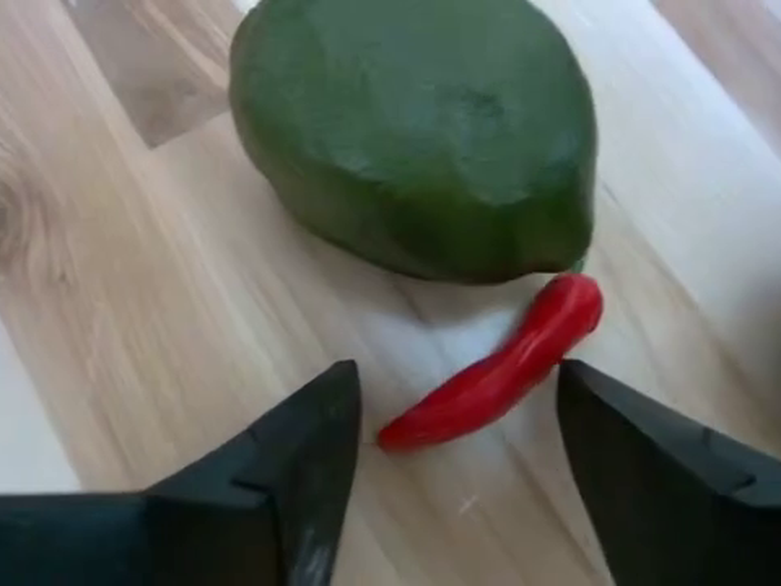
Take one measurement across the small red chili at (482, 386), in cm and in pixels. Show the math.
Actual size: about 5.0 cm
Opposite edges: (408, 452), (598, 286)
Apparent size = sqrt((598 - 408)^2 + (452 - 286)^2) = 252 px
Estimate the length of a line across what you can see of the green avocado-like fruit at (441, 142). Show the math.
Actual size: about 5.9 cm
Opposite edges: (243, 142), (596, 142)
Apparent size = 596 - 243 = 353 px
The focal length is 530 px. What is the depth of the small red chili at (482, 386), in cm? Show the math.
Depth = focal length * actual size / apparent size = 530 * 5.0 / 252 = 10.5 cm
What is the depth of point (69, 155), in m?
0.118
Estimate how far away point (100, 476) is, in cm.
10.3
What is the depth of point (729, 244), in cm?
12.4
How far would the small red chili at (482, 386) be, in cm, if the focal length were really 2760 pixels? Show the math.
Depth = focal length * actual size / apparent size = 2760 * 5.0 / 252 = 54.8 cm
